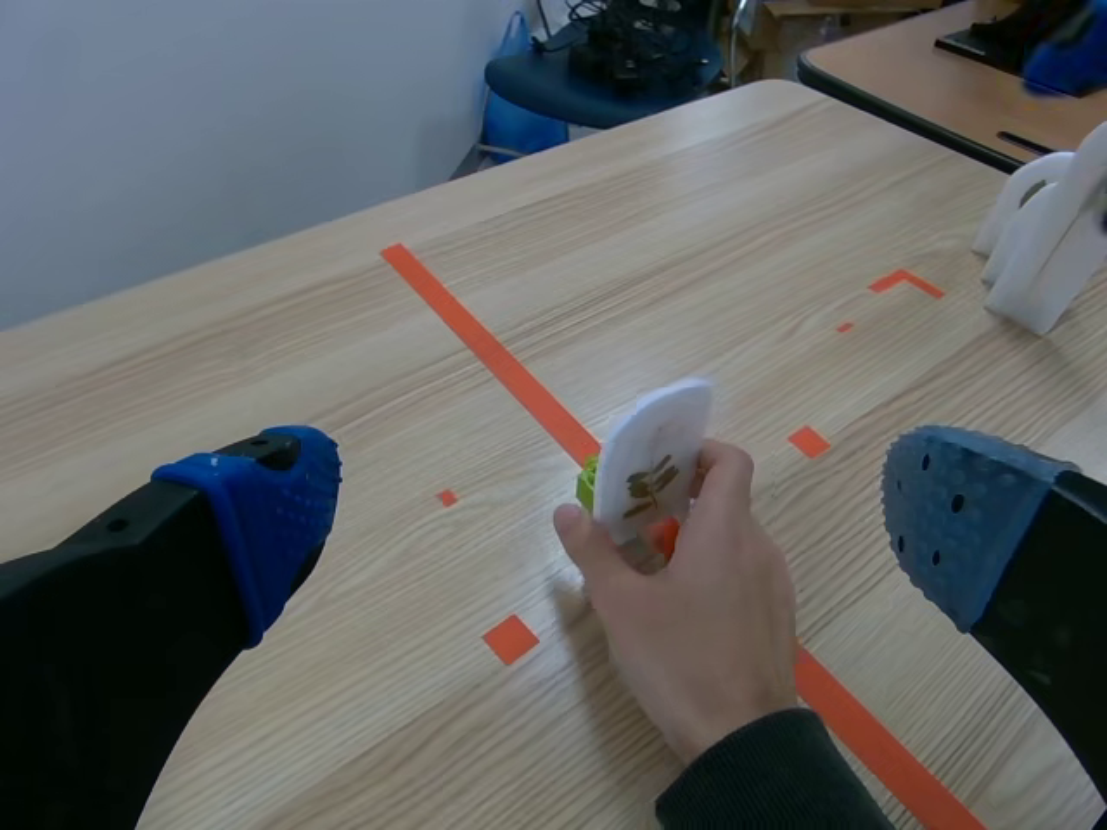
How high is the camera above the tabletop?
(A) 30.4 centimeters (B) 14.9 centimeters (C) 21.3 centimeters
(A)
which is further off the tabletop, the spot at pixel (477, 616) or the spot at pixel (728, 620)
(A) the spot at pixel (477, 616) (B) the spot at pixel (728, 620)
(B)
